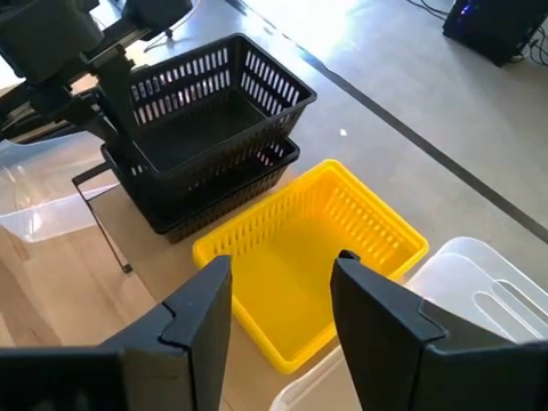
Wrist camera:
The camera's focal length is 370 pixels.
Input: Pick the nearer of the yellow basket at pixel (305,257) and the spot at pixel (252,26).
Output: The yellow basket at pixel (305,257).
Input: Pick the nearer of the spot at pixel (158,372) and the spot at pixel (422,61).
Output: The spot at pixel (158,372).
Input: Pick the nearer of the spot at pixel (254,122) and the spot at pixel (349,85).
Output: The spot at pixel (254,122).
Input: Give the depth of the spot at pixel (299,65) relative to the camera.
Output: 7.5 ft.
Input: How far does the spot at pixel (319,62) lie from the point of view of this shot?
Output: 7.7 ft.
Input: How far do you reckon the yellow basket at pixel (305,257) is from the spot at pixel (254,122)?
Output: 0.6 ft.
